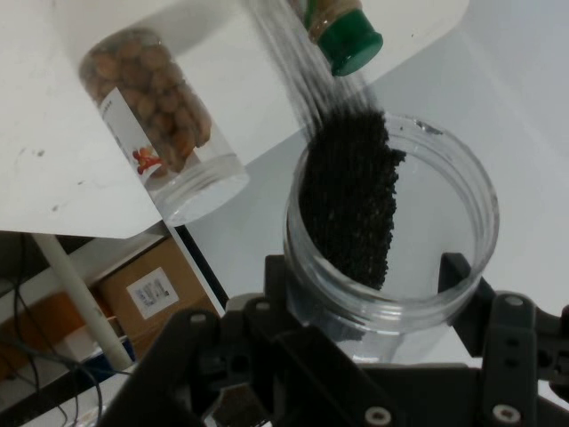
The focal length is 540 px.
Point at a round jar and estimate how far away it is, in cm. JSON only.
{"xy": [161, 124], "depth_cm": 34.0}
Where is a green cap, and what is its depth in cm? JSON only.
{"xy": [350, 42], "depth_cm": 32.0}
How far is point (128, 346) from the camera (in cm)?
132.6
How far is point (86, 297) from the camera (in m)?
1.150
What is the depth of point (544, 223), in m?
1.038
